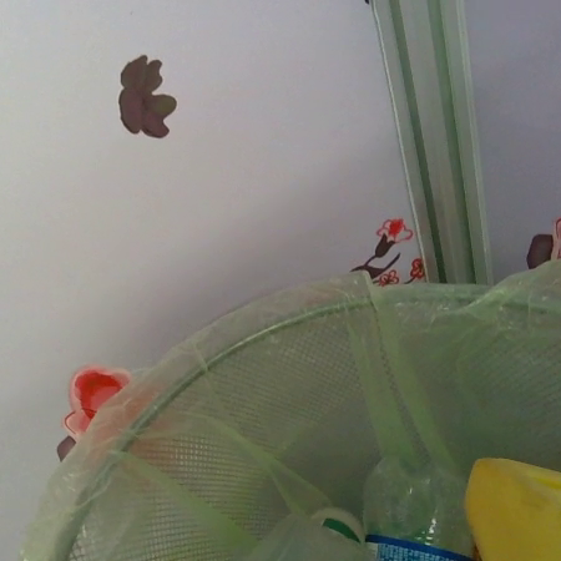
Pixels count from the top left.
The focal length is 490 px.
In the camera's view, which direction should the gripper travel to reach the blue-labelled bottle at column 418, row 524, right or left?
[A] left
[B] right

[B]

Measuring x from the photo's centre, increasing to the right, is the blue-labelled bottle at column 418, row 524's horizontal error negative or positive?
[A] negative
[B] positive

[B]

